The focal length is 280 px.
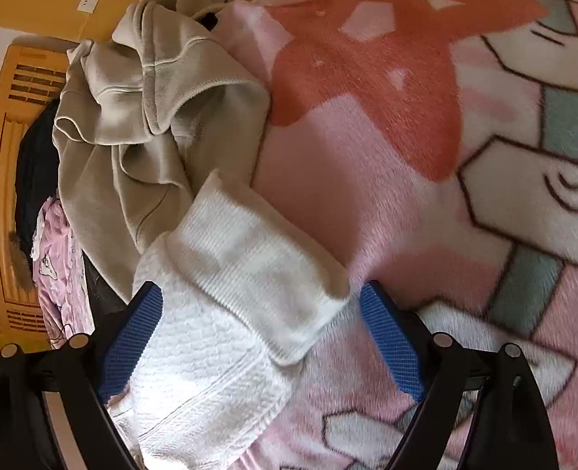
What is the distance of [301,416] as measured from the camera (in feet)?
0.418

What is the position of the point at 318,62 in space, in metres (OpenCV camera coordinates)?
(0.017, -0.086, 0.121)

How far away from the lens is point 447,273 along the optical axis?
0.091 metres

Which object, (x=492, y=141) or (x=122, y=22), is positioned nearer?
(x=492, y=141)

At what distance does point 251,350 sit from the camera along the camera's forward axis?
0.134 m

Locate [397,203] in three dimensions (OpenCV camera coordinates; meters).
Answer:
(0.043, -0.012, 0.104)

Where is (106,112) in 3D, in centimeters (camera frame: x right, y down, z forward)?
(-19.6, -13.0, 23.1)

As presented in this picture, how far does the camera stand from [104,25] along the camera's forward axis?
789 mm

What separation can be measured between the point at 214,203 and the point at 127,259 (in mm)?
156

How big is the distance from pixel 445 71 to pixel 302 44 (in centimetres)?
8.0

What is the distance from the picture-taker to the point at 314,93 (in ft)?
0.406

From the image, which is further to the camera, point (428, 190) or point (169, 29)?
point (169, 29)

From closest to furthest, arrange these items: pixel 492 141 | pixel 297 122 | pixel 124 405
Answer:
1. pixel 492 141
2. pixel 297 122
3. pixel 124 405

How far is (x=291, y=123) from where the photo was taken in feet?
0.445

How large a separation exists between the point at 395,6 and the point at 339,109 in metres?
0.067

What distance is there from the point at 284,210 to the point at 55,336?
1.488 metres

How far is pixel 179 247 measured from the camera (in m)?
0.138

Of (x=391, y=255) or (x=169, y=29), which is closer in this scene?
(x=391, y=255)

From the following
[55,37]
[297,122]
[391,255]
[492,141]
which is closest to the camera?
[492,141]

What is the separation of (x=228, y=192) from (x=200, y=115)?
7.9 centimetres

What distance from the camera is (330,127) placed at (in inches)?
4.77

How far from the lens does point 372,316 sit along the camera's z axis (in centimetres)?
10.0

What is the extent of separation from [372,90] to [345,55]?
25mm
